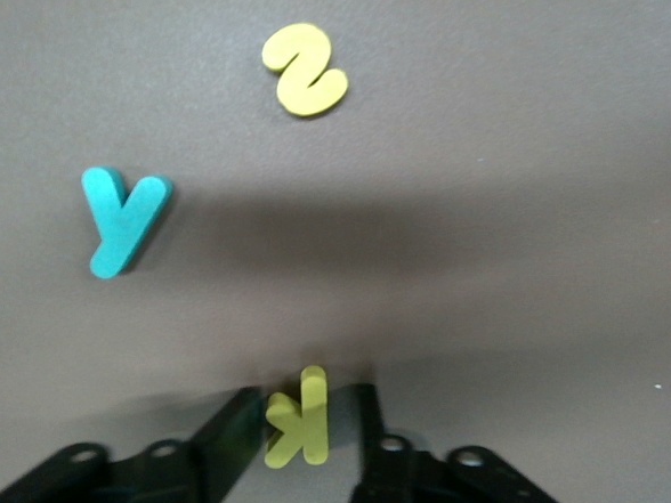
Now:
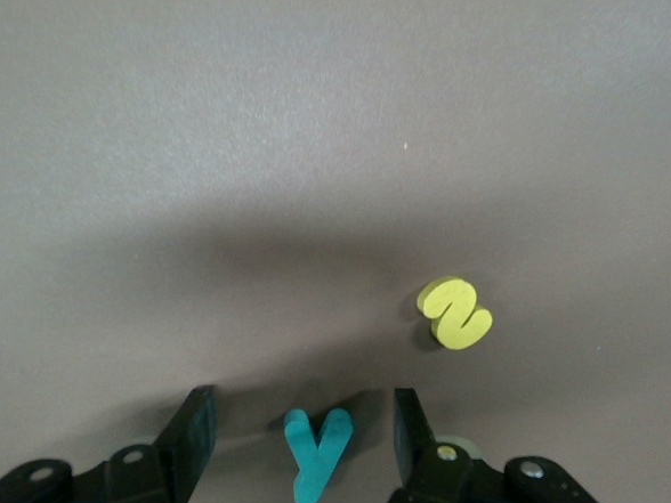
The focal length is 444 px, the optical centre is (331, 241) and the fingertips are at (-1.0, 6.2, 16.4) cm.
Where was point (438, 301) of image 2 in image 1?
[282, 49]
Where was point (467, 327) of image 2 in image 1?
[316, 88]
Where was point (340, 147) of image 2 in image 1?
out of view
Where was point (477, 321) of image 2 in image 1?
[329, 82]
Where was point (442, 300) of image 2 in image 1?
[286, 48]
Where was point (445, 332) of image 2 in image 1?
[288, 90]
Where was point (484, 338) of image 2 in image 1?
[338, 107]
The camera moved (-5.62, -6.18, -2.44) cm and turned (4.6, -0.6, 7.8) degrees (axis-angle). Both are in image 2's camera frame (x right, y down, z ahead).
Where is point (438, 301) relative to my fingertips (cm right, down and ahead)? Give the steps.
Match in image 1: (282, 49)
Lens distortion: small
Corrected for the turn = (282, 49) rotated by (-4.6, 0.6, -7.8) degrees = (266, 98)
Parallax in y = 98 - 301 = -203 px
Pixels from centre = 98 - 241 = -143 px
Depth = (focal length * move down - pixels from centre * move ahead) / parallax = (444 * (-6.18) - (-143) * (-2.44)) / (-203) = (-2743.92 - 348.92) / (-203) = -3092.84 / (-203) = 15.2 cm
Right of the camera = (x - centre x) * depth / focal length = (438 - 331) * 15.2 / 444 = 3.7 cm
Down from the camera = (y - centre y) * depth / focal length = (301 - 241) * 15.2 / 444 = 2.1 cm
From the fingertips = (right, down, depth) - fingertips = (3.7, 2.1, 15.2) - (-1.0, 6.2, 16.4) = (4.7, -4.1, -1.2) cm
Is that point where the fingertips would close? no
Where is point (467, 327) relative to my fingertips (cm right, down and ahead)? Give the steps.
Match in image 1: (316, 88)
Lens distortion: small
Corrected for the turn = (316, 88) rotated by (-4.6, 0.6, -7.8) degrees = (303, 130)
Parallax in y = 130 - 327 = -197 px
Pixels from centre = 130 - 241 = -111 px
Depth = (focal length * move down - pixels from centre * move ahead) / parallax = (444 * (-6.18) - (-111) * (-2.44)) / (-197) = (-2743.92 - 270.84) / (-197) = -3014.76 / (-197) = 15.3 cm
Right of the camera = (x - centre x) * depth / focal length = (467 - 331) * 15.3 / 444 = 4.7 cm
Down from the camera = (y - centre y) * depth / focal length = (327 - 241) * 15.3 / 444 = 3.0 cm
From the fingertips = (right, down, depth) - fingertips = (4.7, 3.0, 15.3) - (-1.0, 6.2, 16.4) = (5.7, -3.2, -1.1) cm
Is that point where the fingertips would close? no
